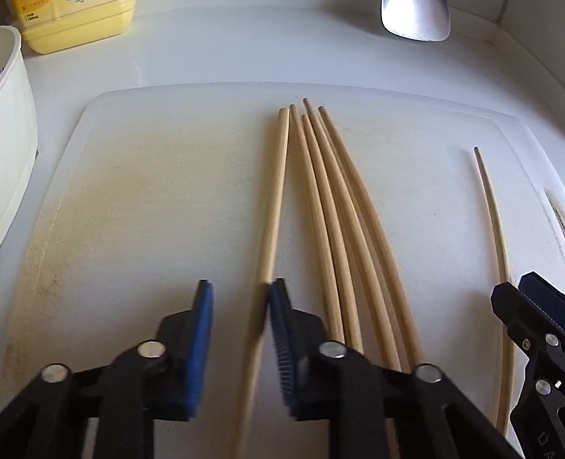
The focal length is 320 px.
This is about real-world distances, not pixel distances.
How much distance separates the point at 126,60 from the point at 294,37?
163 mm

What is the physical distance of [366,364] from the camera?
0.246 feet

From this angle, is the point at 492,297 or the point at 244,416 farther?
the point at 492,297

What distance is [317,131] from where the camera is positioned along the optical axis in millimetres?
179

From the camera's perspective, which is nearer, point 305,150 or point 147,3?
point 305,150

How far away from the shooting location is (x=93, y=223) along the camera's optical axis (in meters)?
0.139

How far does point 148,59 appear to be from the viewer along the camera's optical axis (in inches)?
9.26

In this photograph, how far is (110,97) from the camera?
0.191 m

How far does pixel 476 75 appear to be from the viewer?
28.9 cm

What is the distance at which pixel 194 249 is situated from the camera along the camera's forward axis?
138 mm

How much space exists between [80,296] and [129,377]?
0.259ft

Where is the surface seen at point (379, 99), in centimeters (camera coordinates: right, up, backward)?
(7.3, 9.2, -21.2)

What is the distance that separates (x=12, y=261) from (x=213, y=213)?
12.0cm

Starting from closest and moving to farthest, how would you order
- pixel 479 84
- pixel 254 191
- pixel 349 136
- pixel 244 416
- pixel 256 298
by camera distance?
pixel 244 416 < pixel 256 298 < pixel 254 191 < pixel 349 136 < pixel 479 84

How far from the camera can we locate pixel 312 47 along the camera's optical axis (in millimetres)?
263

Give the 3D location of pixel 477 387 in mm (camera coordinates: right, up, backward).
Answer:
(94, -74, -116)

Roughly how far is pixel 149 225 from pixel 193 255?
0.089 ft

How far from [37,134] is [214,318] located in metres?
0.180

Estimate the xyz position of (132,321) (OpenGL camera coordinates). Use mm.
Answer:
(-61, -39, -118)

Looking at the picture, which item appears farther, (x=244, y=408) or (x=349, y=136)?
(x=349, y=136)

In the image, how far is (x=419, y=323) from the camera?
0.428 ft

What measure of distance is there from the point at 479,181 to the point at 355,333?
138 mm

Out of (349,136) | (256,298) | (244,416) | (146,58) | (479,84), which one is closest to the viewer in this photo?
(244,416)
